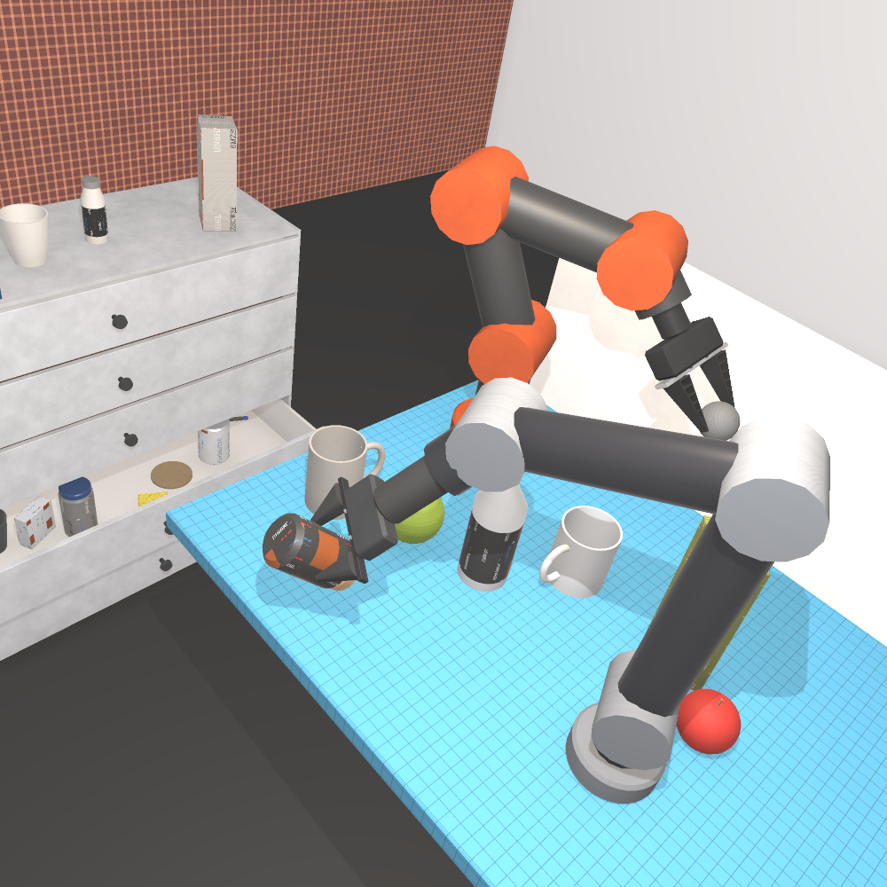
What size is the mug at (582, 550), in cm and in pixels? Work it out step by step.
Physical span ≈ 11.9 cm
Edges: (564, 593), (600, 510)
Span in pixels = √((600 - 564)² + (593 - 510)²) = 90 px
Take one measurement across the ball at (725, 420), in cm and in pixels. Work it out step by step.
Physical span ≈ 4.5 cm
Edges: (705, 419), (739, 422)
Span in pixels = √((739 - 705)² + (422 - 419)²) = 34 px
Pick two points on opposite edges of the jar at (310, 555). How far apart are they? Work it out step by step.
Physical span ≈ 5.7 cm
Edges: (301, 578), (322, 527)
Span in pixels = √((322 - 301)² + (578 - 527)²) = 55 px
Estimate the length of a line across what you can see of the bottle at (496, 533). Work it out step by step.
Physical span ≈ 6.4 cm
Edges: (468, 525), (518, 539)
Span in pixels = √((518 - 468)² + (539 - 525)²) = 52 px
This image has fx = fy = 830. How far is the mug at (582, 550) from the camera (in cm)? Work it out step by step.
Depth = focal length × physical span / span in pixels = 830 × 11.9 / 90 = 109.7 cm
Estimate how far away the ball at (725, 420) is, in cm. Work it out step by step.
Depth = focal length × physical span / span in pixels = 830 × 4.5 / 34 = 109.9 cm
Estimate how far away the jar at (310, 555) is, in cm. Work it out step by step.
Depth = focal length × physical span / span in pixels = 830 × 5.7 / 55 = 86.0 cm
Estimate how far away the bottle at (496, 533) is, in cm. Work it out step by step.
Depth = focal length × physical span / span in pixels = 830 × 6.4 / 52 = 102.2 cm
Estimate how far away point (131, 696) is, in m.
1.68
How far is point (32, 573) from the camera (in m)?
1.58
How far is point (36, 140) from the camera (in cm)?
265.9
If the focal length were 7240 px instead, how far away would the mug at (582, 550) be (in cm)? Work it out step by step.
Depth = focal length × physical span / span in pixels = 7240 × 11.9 / 90 = 957.3 cm
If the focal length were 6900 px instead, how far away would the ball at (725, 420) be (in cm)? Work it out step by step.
Depth = focal length × physical span / span in pixels = 6900 × 4.5 / 34 = 913.2 cm
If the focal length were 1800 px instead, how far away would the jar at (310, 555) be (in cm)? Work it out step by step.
Depth = focal length × physical span / span in pixels = 1800 × 5.7 / 55 = 186.5 cm
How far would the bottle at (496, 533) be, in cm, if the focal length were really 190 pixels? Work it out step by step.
Depth = focal length × physical span / span in pixels = 190 × 6.4 / 52 = 23.4 cm
